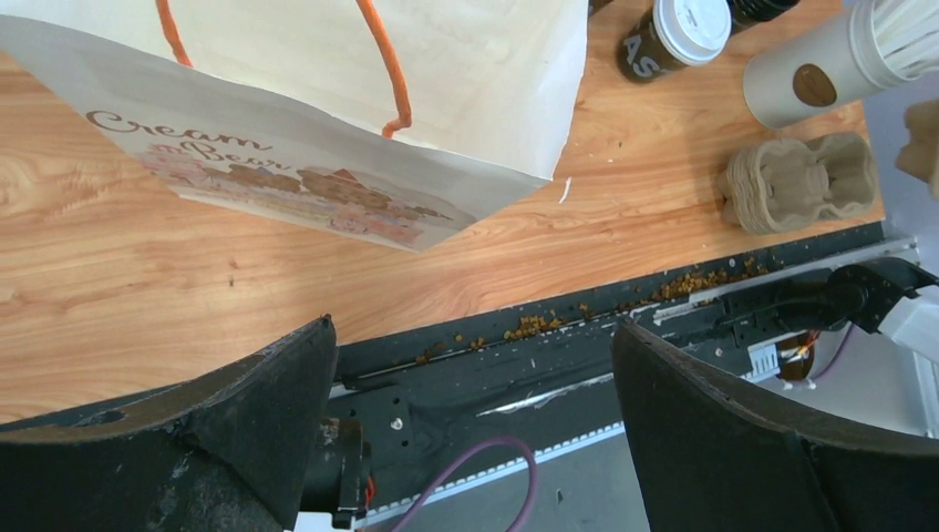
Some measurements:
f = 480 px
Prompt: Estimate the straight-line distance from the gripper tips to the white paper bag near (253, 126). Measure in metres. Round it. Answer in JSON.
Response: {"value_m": 0.14}

